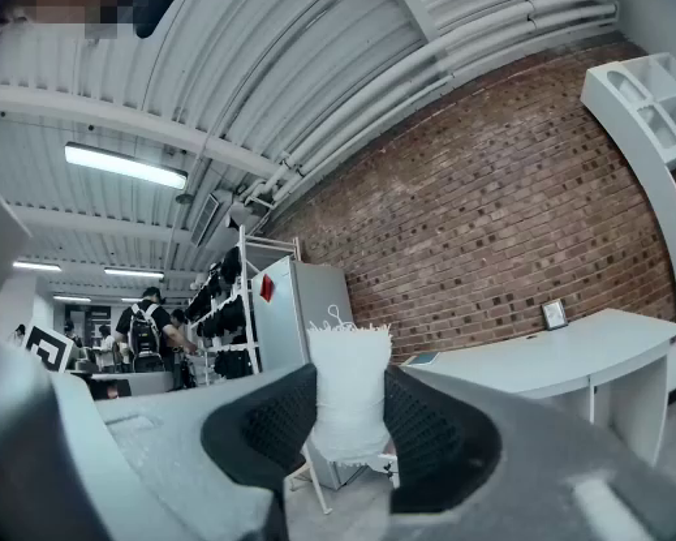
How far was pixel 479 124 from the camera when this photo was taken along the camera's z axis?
966 mm

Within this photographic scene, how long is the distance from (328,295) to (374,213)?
737mm

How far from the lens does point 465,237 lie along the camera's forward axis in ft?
3.44

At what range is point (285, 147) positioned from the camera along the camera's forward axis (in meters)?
1.94

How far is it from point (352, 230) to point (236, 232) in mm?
1938

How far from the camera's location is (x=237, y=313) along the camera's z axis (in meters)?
1.41

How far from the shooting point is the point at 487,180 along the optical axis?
0.96 meters

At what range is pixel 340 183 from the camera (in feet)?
5.89

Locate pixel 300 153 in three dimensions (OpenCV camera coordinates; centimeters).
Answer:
(-34.1, -102.7, 158.3)

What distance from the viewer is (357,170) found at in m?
1.67

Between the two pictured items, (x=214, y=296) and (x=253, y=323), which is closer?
(x=253, y=323)

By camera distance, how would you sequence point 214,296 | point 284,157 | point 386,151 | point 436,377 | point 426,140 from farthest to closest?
point 214,296 > point 284,157 > point 386,151 > point 426,140 > point 436,377

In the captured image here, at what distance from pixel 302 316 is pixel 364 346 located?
1.10m

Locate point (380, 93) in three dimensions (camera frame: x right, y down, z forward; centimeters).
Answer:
(31.5, -140.2, 122.9)

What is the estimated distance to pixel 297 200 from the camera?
88.76 inches

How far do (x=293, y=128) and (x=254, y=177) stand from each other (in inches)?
33.14

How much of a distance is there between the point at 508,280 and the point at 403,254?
2.261 ft

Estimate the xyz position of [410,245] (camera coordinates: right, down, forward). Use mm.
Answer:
(500, -172, 1294)

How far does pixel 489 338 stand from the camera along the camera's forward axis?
913 millimetres

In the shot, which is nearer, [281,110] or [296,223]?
[281,110]

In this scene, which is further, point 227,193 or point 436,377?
point 227,193

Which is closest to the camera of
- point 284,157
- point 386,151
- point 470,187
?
point 470,187

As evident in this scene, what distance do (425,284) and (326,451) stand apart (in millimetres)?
1251
